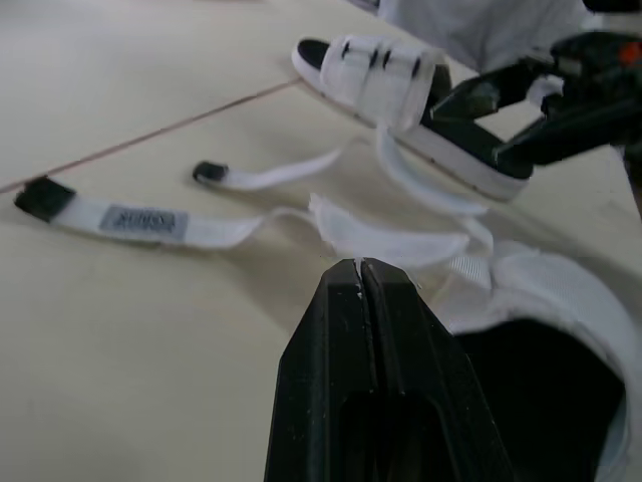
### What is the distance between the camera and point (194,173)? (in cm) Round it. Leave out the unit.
23

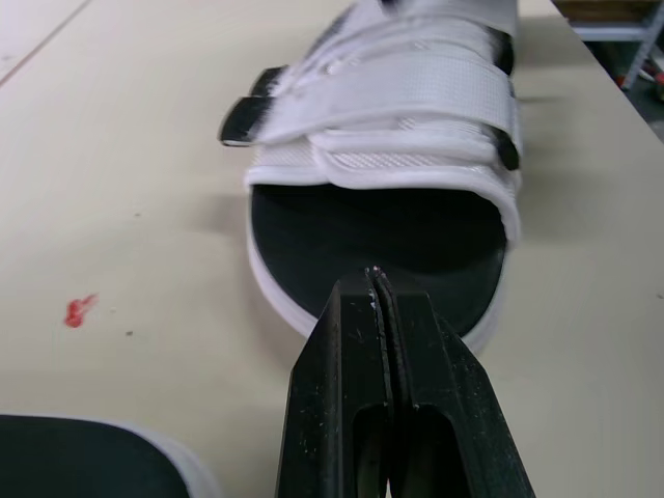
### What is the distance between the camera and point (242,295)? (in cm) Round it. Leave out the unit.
15

